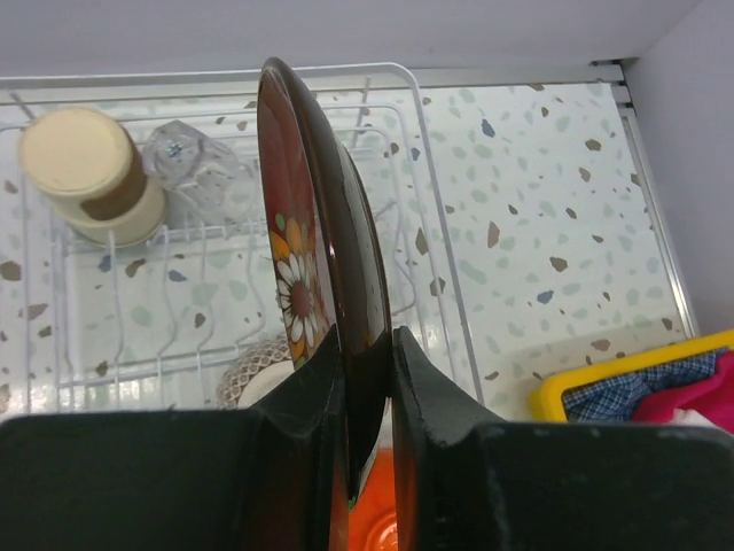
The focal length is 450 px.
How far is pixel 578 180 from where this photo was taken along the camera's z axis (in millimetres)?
480

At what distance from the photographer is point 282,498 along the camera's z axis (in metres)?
0.052

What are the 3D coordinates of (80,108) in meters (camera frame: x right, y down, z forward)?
(-0.191, -0.113, 0.289)

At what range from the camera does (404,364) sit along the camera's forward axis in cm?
10.7

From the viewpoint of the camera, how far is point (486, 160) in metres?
0.465

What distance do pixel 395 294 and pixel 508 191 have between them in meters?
0.165

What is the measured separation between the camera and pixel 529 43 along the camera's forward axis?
0.484 metres

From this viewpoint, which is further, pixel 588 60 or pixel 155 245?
pixel 588 60

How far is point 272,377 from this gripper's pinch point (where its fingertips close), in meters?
0.176

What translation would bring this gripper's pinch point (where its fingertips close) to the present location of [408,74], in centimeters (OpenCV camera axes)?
(2.6, -17.2, 18.2)

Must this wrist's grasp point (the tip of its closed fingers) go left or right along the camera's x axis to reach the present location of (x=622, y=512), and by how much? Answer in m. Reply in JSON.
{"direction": "right", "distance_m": 0.018}

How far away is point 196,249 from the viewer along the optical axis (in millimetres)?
392

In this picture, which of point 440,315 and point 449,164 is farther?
point 449,164

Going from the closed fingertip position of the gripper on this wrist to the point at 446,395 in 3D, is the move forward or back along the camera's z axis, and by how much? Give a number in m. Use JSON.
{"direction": "back", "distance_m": 0.061}

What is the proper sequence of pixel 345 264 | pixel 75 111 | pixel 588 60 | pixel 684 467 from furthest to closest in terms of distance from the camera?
pixel 588 60, pixel 75 111, pixel 345 264, pixel 684 467

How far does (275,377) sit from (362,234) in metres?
0.211

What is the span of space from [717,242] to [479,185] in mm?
264

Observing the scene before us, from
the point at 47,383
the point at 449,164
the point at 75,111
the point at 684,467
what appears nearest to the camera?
the point at 684,467

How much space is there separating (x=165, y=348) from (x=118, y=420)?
1.204ft

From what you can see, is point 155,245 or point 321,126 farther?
point 155,245

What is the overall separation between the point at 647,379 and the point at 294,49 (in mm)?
445

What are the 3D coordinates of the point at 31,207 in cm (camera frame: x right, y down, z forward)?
(-29.0, -6.3, 37.5)

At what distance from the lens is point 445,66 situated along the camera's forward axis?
19.72 inches

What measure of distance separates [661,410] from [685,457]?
1.338 ft

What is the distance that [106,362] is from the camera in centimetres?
35.9

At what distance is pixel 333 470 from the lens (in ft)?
0.236

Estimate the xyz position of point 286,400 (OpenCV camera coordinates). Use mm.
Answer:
(-17, 22, 85)
